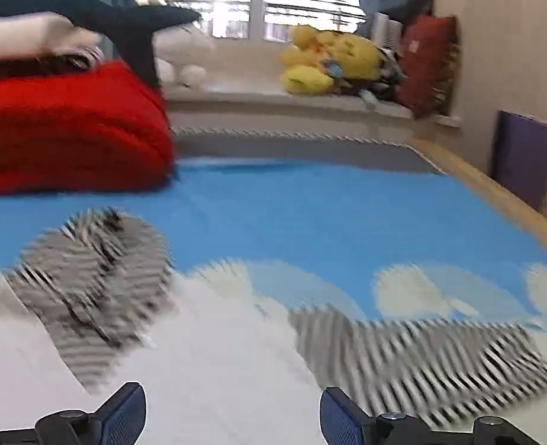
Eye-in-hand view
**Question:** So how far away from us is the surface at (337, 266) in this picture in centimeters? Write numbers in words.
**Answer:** Seventy-one centimetres.

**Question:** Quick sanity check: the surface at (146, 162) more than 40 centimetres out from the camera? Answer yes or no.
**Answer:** Yes.

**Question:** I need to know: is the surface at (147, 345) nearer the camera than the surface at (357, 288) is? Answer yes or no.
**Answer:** Yes.

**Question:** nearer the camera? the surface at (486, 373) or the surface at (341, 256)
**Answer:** The surface at (486, 373).

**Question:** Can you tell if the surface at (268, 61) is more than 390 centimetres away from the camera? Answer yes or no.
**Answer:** No.

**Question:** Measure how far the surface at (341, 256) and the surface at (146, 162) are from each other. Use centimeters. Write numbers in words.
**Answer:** Forty-four centimetres.

